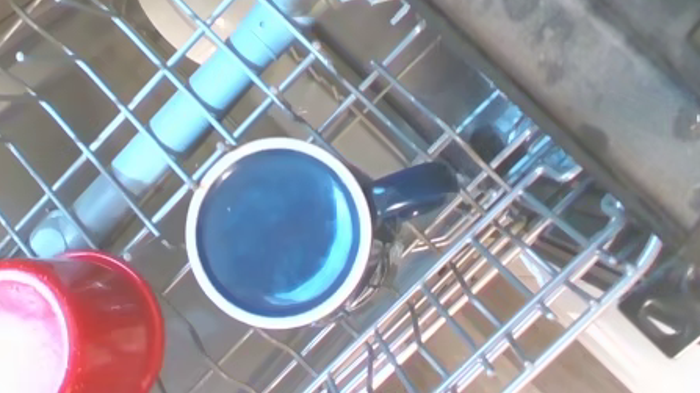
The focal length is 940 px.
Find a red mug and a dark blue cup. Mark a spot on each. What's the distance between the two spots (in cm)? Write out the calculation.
Red mug: at (50, 343), depth ~ 41.5 cm
Dark blue cup: at (282, 232), depth ~ 41.6 cm
Gap across the image ~ 11.4 cm
Depth gap = 41.6 - 41.5 = 0.1 cm
Total distance = sqrt(gap across the image**2 + depth gap**2) = sqrt(11.4**2 + 0.1**2) = 11.4 cm
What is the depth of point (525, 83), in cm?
29.4
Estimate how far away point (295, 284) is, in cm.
41.3
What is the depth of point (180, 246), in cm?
51.4
